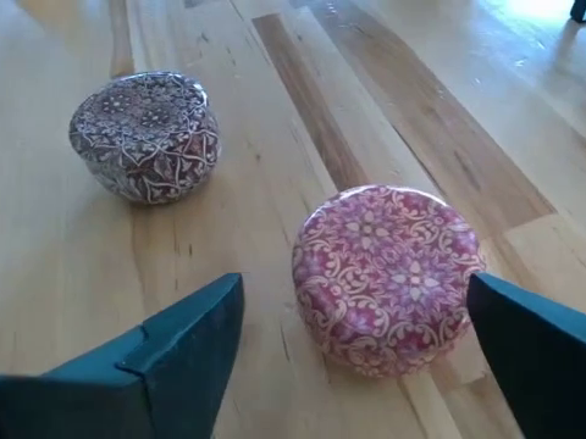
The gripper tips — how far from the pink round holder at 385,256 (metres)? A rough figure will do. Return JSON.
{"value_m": 0.02}
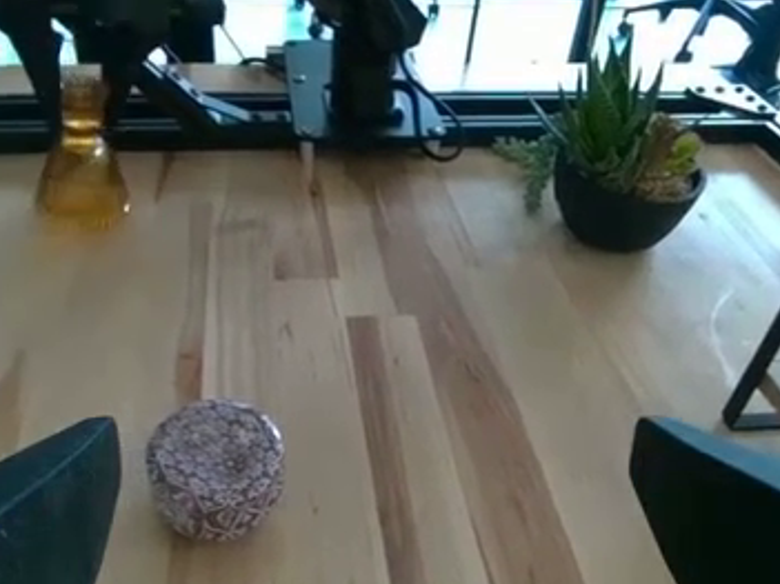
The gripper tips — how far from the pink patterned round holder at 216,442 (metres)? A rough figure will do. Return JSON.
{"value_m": 0.23}
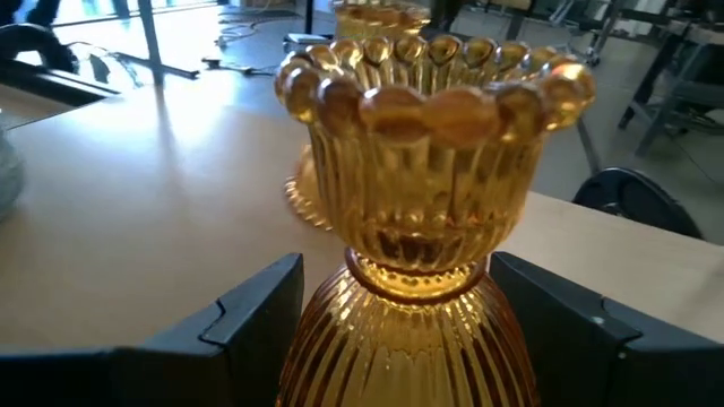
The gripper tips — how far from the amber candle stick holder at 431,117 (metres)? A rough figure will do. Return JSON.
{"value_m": 0.07}
